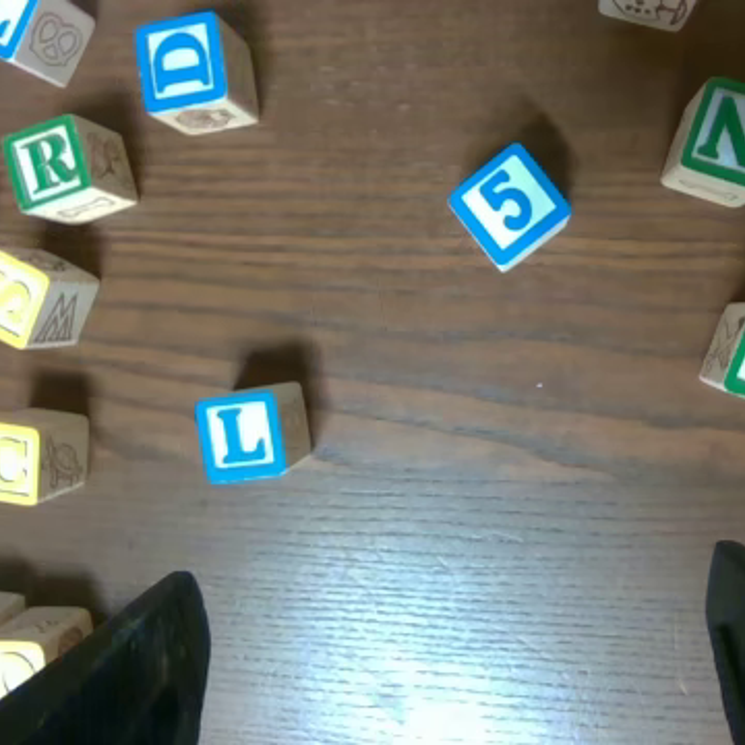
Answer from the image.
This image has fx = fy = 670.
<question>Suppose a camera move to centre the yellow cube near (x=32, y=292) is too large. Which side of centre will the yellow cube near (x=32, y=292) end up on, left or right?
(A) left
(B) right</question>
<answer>B</answer>
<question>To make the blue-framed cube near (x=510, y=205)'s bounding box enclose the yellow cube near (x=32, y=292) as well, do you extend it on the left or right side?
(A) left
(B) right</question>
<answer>A</answer>
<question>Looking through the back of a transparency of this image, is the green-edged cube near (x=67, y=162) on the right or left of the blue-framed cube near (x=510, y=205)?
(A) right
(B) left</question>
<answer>A</answer>
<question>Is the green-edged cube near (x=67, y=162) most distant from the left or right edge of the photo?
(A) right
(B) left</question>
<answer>A</answer>
